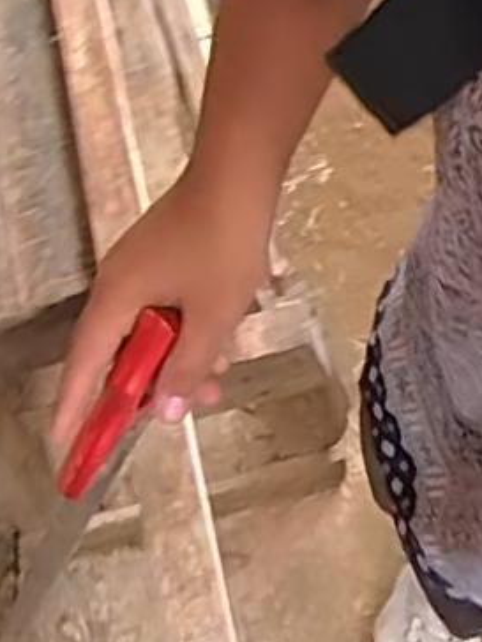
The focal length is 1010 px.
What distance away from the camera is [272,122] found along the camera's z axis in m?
0.451

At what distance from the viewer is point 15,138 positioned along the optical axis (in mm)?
811

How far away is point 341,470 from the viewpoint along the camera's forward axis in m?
1.296

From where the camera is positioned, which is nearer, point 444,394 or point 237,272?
point 237,272

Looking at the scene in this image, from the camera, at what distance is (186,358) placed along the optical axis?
1.620 feet

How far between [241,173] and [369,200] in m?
1.063

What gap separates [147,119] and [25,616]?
74.4 cm

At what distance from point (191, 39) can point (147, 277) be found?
405 millimetres

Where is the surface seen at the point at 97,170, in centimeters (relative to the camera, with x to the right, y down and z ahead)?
(-10.8, -11.3, 74.8)

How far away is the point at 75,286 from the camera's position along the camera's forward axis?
745 mm

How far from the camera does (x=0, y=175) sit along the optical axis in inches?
31.13

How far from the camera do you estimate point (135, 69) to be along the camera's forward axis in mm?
827

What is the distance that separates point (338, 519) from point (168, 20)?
722 mm

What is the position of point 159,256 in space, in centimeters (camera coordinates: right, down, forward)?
(-3.9, -3.1, 47.8)

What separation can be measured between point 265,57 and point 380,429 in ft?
0.970

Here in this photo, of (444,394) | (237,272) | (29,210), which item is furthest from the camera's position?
(29,210)

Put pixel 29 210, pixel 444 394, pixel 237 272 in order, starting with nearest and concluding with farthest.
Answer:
1. pixel 237 272
2. pixel 444 394
3. pixel 29 210

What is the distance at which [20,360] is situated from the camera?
0.798m

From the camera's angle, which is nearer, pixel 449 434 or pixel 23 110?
pixel 449 434

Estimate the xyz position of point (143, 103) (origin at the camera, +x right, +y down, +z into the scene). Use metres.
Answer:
(-0.079, -0.177, 0.805)

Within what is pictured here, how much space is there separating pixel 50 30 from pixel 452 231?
0.543 m

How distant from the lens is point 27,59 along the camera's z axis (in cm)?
85.5

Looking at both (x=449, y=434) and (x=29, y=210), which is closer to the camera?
(x=449, y=434)
